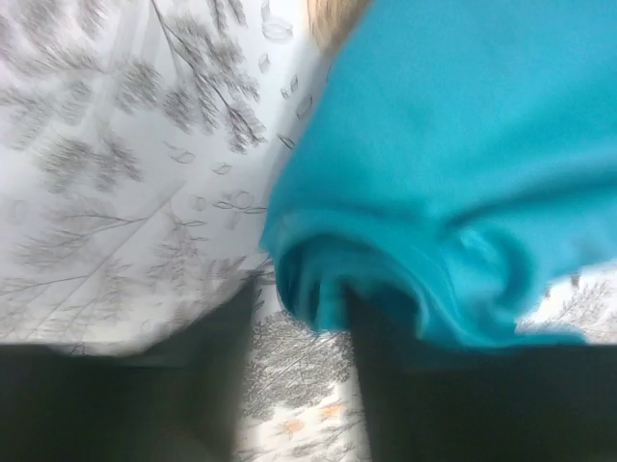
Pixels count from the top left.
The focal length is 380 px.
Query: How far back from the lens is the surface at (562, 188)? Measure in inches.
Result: Approx. 6.8 inches.
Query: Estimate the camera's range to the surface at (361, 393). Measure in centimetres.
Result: Approx. 7.9 centimetres.
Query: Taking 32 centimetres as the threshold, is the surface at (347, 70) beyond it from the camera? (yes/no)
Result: No.
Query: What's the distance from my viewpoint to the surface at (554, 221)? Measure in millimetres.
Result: Approx. 181 millimetres.
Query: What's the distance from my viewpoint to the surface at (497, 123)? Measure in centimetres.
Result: Approx. 15.1 centimetres.
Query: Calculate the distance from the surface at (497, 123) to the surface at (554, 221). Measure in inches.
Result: Approx. 2.6 inches.
